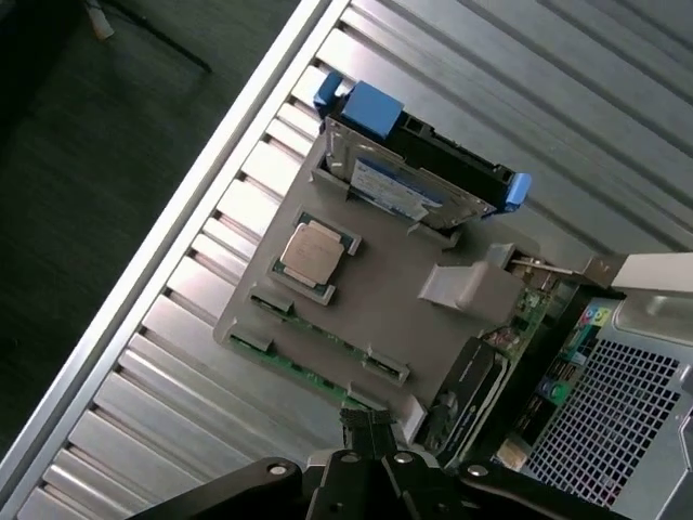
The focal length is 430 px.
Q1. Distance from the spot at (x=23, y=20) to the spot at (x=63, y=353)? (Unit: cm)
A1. About 97.0 cm.

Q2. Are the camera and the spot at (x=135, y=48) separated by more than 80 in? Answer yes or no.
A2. no

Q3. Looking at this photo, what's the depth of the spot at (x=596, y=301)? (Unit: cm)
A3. The depth is 35.1 cm.

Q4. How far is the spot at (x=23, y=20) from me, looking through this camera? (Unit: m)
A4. It's about 1.224 m away.

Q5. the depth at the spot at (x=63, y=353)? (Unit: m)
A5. Depth: 1.190 m.

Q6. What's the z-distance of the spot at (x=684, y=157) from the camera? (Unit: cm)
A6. 38.2 cm from the camera.

